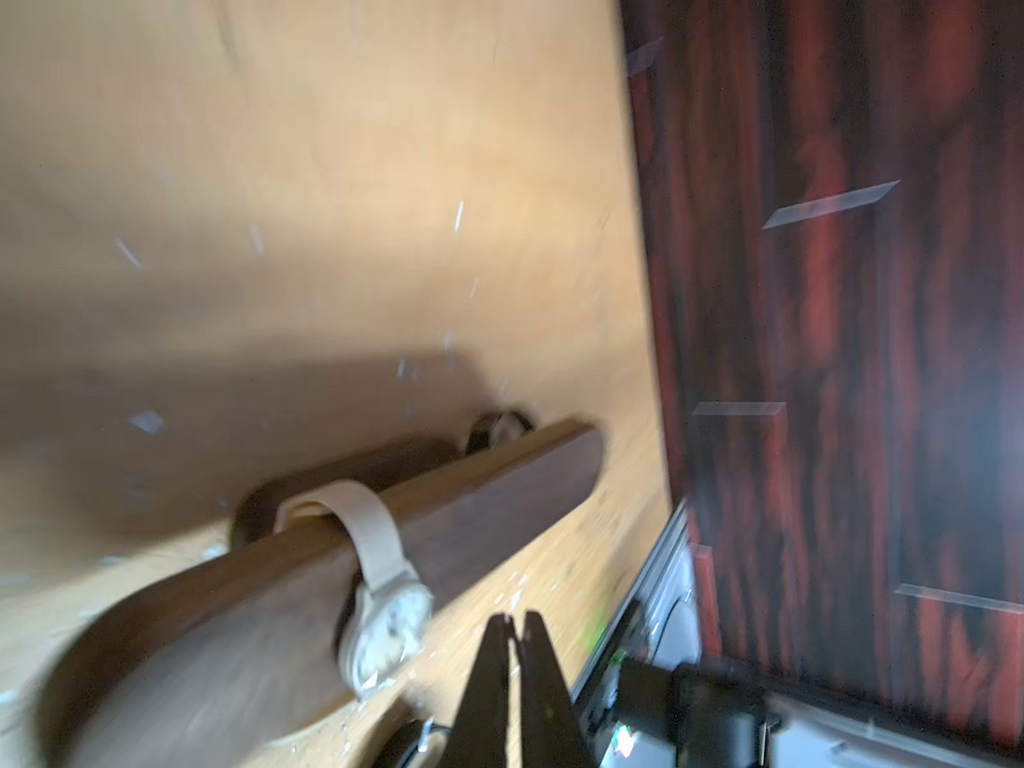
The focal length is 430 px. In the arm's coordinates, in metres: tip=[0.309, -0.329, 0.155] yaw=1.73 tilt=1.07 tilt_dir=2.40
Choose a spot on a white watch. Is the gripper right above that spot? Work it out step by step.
White watch: at (383, 630)
Going straight down, the gripper lands at: (362, 587)
Offset right in the picture ≈ 0.008 m
Offset up in the picture ≈ -0.014 m
Picture right, in the arm's axes = (cos(yaw), sin(yaw)) = (cos(1.73), sin(1.73)) = (-0.159, 0.987)
Picture up, in the arm's axes = (-sin(yaw), cos(yaw)) = (-0.987, -0.159)
Move = offset right · picture right + offset up · picture up = 0.008 · (-0.159, 0.987) + (-0.014) · (-0.987, -0.159) = (0.013, 0.010) m
New position = tip + move = (0.309, -0.329) + (0.013, 0.010) = (0.322, -0.319) m
Length of the move = √(0.013² + 0.010²) = 0.016 m
Lined up (within 0.02 m)? 0.016 < 0.02, so yes
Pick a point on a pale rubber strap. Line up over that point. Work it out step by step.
Pale rubber strap: at (345, 500)
Going straight down, the gripper lands at: (362, 587)
Offset right in the picture ≈ 0.002 m
Offset up in the picture ≈ 0.022 m
Picture right, in the arm's axes = (cos(yaw), sin(yaw)) = (cos(1.73), sin(1.73)) = (-0.159, 0.987)
Picture up, in the arm's axes = (-sin(yaw), cos(yaw)) = (-0.987, -0.159)
Move = offset right · picture right + offset up · picture up = 0.002 · (-0.159, 0.987) + 0.022 · (-0.987, -0.159) = (-0.022, -0.002) m
New position = tip + move = (0.309, -0.329) + (-0.022, -0.002) = (0.287, -0.331) m
Length of the move = √((-0.022)² + (-0.002)²) = 0.022 m
Lined up before moving (within 0.02 m)? 0.022 ≥ 0.02, so no
